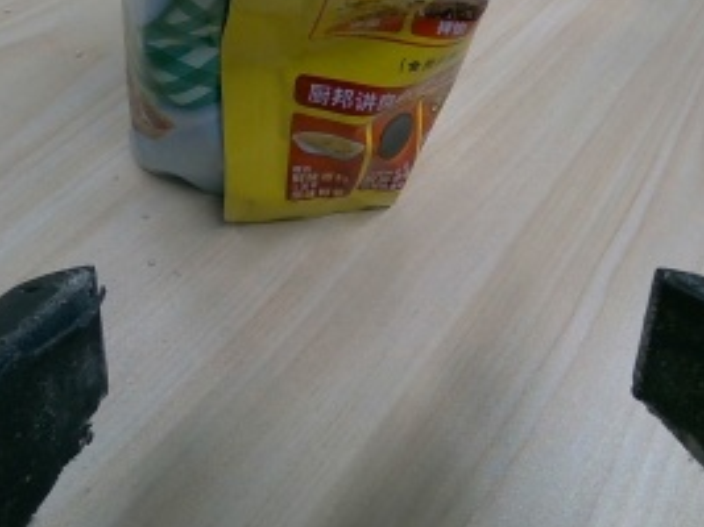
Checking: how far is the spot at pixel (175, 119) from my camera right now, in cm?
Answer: That's 11.5cm.
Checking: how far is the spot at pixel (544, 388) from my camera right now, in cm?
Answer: That's 13.9cm.
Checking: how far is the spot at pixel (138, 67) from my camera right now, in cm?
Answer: That's 10.7cm.
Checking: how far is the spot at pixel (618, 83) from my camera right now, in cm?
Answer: That's 20.2cm.
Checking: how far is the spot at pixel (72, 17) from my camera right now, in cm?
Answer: That's 17.7cm.
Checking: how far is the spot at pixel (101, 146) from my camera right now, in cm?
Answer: That's 15.3cm.
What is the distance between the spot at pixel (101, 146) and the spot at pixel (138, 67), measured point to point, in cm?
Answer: That's roughly 5.4cm.
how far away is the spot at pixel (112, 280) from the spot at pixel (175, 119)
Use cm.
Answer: About 4.4cm apart.
